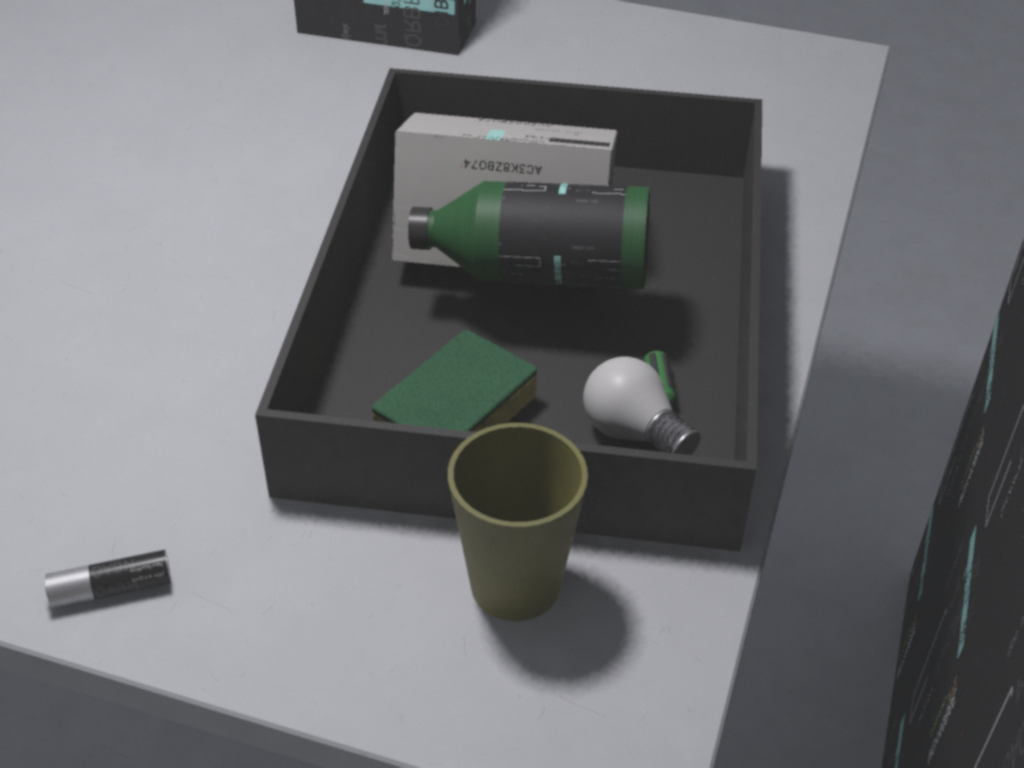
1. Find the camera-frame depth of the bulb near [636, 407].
The distance from the camera to the bulb near [636, 407] is 87.6 centimeters.
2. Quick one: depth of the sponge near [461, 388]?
Measured from the camera, the sponge near [461, 388] is 90.1 centimeters away.
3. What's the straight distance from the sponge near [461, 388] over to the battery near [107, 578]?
Taking depth into account, the sponge near [461, 388] and the battery near [107, 578] are 25.2 centimeters apart.
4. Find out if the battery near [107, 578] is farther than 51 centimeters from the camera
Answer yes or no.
Yes.
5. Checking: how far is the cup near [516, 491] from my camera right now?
The distance between the lens and the cup near [516, 491] is 81.5 centimeters.
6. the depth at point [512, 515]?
From the viewpoint of this photo, point [512, 515] is 82.7 centimeters away.
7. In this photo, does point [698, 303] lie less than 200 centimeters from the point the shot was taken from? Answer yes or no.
Yes.
